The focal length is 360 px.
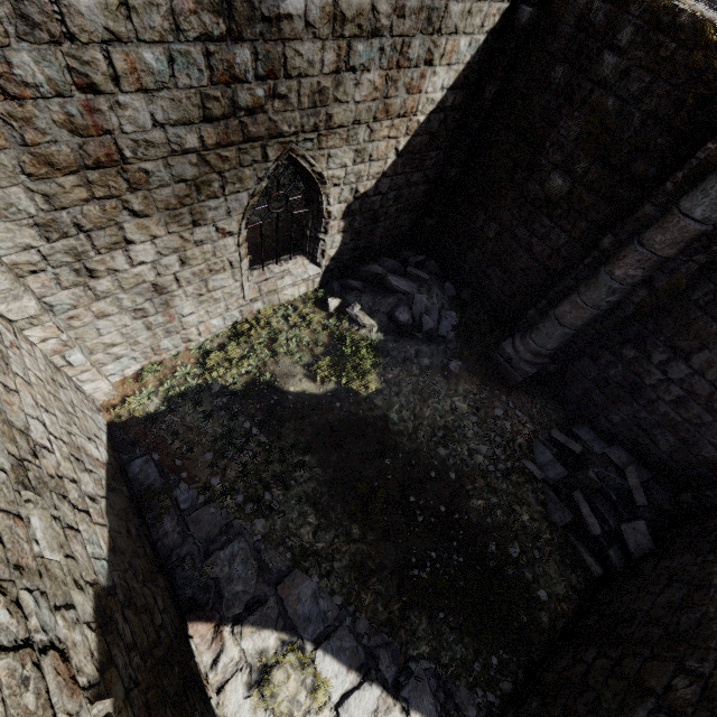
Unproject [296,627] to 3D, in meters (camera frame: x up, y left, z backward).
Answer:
(-4.53, 1.04, -6.02)

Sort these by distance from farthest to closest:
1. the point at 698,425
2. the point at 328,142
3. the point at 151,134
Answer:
the point at 698,425 → the point at 328,142 → the point at 151,134

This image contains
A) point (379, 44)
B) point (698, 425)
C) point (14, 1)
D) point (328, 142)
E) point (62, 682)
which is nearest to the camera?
point (62, 682)

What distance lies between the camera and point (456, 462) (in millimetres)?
7941

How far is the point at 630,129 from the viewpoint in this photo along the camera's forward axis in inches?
227

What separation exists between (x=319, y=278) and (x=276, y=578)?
6658mm

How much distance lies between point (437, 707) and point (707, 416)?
277 inches

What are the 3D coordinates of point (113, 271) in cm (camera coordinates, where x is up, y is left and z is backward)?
(135, 380, -556)

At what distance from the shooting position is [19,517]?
277cm

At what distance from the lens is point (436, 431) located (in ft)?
26.9

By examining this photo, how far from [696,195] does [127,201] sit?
26.3 ft

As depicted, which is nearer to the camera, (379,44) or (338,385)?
(379,44)

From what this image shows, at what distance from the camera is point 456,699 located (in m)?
6.00

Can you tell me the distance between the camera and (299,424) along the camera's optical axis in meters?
7.74

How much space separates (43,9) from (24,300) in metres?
3.14

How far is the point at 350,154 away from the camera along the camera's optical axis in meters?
6.60

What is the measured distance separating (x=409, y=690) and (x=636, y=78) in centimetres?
1041

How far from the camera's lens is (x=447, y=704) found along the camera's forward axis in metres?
5.94

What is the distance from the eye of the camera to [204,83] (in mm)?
4277

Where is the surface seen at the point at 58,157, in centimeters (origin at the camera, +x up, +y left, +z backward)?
(225, 335, -401)

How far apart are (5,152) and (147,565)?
5.46 meters

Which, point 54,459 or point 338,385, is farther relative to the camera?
point 338,385

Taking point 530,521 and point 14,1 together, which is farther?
point 530,521
